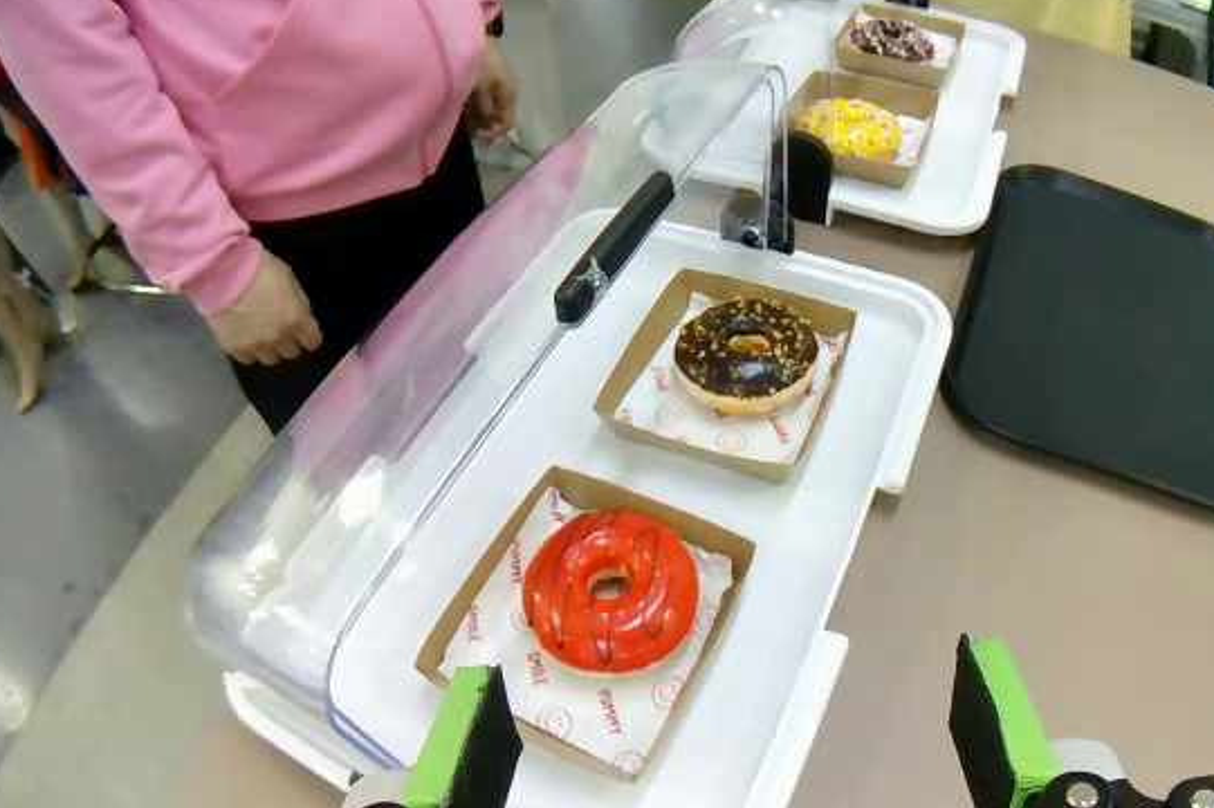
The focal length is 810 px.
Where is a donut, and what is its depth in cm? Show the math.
Position in the image: (611, 584)
Endpoints: (523, 592), (696, 592)
Span in the image = 696 − 523 = 173 px
True span ≈ 9.0 cm
Depth = focal length × true span ÷ span in the image = 810 × 9.0 ÷ 173 = 42.1 cm
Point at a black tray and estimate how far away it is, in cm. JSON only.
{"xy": [1109, 337], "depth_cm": 56.2}
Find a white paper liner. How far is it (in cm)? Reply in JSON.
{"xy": [611, 717], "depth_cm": 40.3}
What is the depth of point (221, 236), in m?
0.583
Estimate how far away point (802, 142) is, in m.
0.606
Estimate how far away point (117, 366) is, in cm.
193.7
